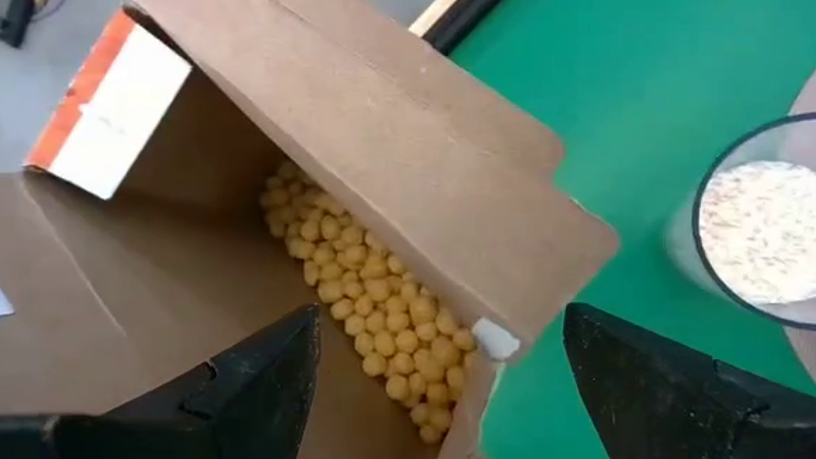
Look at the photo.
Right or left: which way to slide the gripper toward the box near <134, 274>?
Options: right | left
left
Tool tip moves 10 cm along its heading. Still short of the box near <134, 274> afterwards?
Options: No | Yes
No
